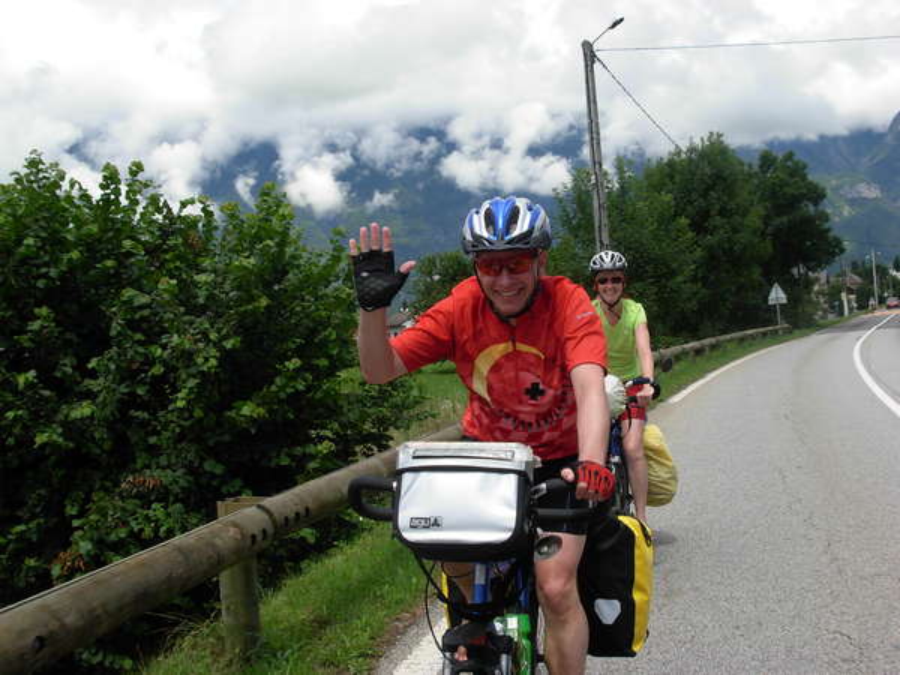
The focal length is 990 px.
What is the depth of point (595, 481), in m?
2.085
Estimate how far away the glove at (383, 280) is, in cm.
222.0
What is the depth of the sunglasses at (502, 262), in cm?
236.0
